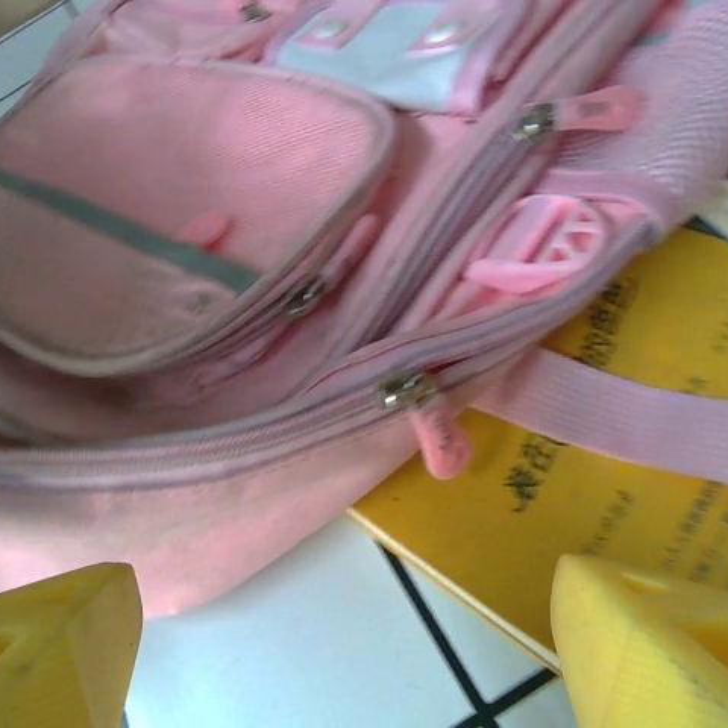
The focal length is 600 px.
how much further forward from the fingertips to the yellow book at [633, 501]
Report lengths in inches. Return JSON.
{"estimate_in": 2.3}
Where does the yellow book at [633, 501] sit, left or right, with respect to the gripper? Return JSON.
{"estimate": "right"}
